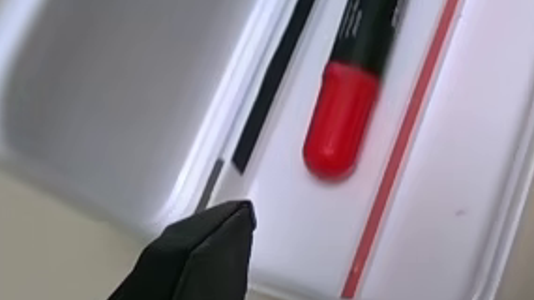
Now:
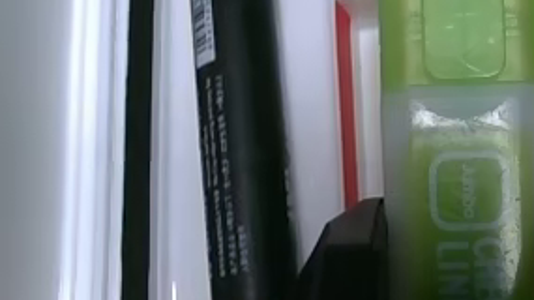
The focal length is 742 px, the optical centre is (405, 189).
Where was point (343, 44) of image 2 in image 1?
out of view
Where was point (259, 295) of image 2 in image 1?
[367, 54]
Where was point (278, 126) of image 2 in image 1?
out of view
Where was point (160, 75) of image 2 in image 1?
out of view
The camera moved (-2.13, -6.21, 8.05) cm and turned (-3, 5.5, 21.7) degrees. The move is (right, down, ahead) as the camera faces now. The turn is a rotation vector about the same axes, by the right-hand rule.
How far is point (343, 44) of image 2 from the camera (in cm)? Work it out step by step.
In image 1: out of view, so can't triangulate
Depth by eye: about 16.1 cm
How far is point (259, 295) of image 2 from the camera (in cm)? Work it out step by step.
In image 1: (367, 54)
Lens distortion: small
Corrected for the turn = (367, 54) rotated by (3, -5.5, -21.7) degrees = (240, 50)
Disparity in y = 50 - 295 = -245 px
Pixels from centre = 50 - 189 = -139 px
Depth = (focal length * move down - pixels from centre * move ahead) / disparity = (742 * (-6.21) - (-139) * 8.05) / (-245) = (-4607.82 - (-1118.95)) / (-245) = -3488.87 / (-245) = 14.2 cm
